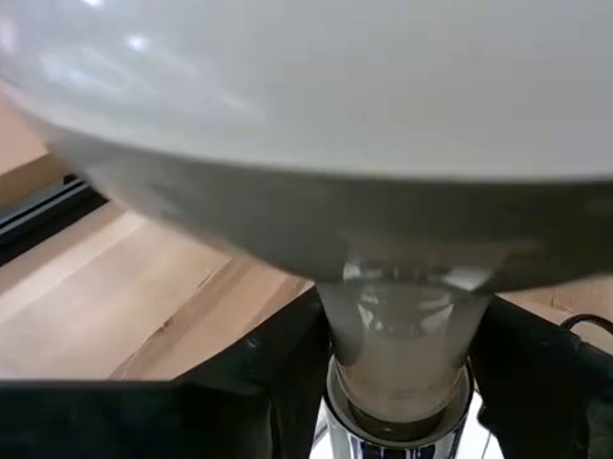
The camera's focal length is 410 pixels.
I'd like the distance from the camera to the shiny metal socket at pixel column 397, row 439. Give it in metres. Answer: About 0.098 m.
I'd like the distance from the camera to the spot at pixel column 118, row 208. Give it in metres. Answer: About 0.330 m.
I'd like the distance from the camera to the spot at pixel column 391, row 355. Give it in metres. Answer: About 0.077 m.
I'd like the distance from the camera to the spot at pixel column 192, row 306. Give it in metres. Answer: About 0.237 m.
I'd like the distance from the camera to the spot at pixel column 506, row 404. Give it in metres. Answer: About 0.075 m.
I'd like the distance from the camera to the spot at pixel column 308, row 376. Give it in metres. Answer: About 0.080 m.
